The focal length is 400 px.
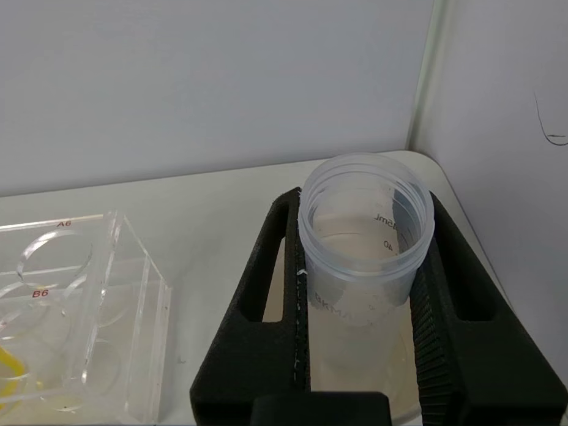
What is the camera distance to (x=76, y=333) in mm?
160

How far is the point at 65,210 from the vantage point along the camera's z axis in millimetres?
300

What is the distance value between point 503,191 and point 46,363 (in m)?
0.240

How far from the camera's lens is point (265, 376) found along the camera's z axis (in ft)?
0.232

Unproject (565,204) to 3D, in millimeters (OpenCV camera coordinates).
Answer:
(120, -4, 158)

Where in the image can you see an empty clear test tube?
[364, 236]

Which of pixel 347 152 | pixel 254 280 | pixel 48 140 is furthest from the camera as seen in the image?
pixel 347 152

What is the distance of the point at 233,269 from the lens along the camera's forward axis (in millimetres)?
254

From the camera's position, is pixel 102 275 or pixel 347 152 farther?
pixel 347 152

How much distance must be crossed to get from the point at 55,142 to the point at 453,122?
0.879ft

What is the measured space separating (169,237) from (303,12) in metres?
0.166

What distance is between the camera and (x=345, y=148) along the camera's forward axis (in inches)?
12.45

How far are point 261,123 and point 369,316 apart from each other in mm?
210

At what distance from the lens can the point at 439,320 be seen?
7.9 centimetres

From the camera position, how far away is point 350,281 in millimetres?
94

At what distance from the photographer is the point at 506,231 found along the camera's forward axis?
209 mm

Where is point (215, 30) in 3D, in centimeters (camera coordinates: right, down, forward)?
(-3.9, -10.6, 23.6)

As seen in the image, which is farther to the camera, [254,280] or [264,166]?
[264,166]
